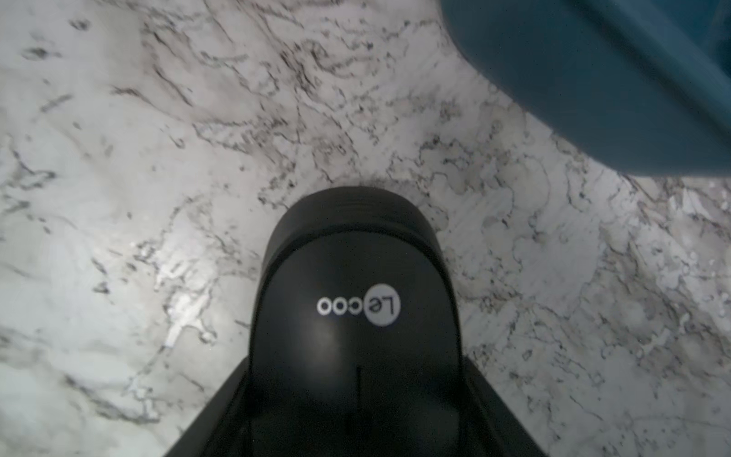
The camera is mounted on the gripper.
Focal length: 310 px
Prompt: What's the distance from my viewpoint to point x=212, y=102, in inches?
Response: That's 4 inches.

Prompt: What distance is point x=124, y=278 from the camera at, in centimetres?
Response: I'd say 11 centimetres.

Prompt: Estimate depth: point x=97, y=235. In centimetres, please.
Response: 11 centimetres, roughly.

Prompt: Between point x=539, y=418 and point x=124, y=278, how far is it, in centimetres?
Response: Close to 18 centimetres.

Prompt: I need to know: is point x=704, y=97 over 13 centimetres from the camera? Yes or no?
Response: no

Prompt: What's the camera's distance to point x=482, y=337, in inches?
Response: I'd say 5 inches.

